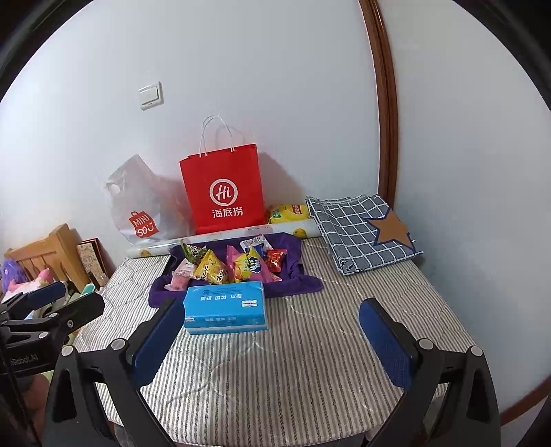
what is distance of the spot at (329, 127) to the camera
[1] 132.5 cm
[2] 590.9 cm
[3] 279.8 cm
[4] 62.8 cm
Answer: [4] 62.8 cm
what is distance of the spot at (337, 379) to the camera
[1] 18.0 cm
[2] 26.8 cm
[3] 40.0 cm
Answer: [2] 26.8 cm
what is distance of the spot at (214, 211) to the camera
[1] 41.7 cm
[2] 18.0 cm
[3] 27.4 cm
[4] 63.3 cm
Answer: [4] 63.3 cm
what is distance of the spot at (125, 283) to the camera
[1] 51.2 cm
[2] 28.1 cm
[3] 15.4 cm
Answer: [1] 51.2 cm
